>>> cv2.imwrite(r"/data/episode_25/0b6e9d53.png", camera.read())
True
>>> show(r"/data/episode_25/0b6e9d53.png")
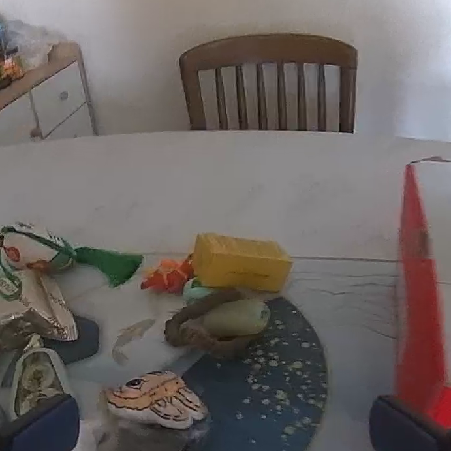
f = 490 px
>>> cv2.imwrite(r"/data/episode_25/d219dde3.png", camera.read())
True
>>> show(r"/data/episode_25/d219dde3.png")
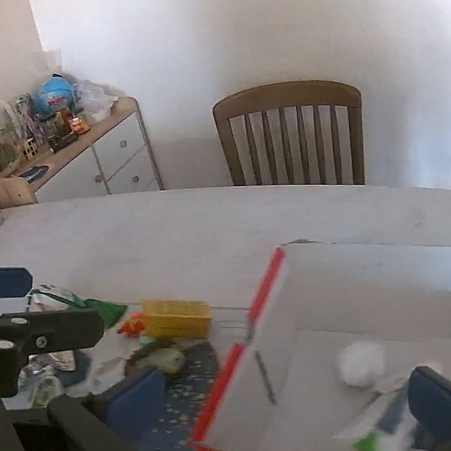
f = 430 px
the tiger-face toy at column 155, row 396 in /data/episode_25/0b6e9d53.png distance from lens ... 0.28 meters
